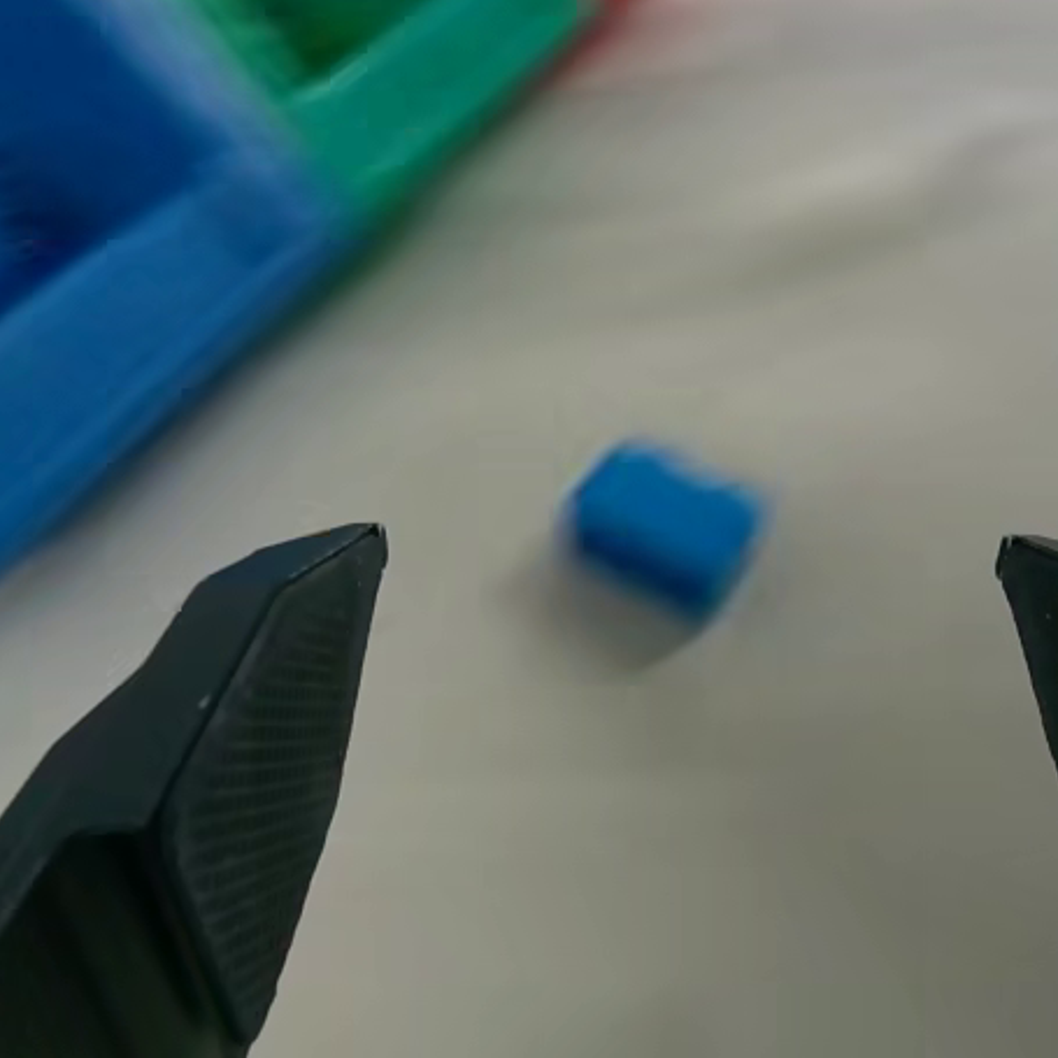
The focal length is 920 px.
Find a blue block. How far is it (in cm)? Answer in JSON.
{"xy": [666, 522], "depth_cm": 16.5}
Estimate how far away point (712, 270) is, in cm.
22.5
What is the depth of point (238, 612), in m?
0.070
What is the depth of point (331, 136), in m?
0.197
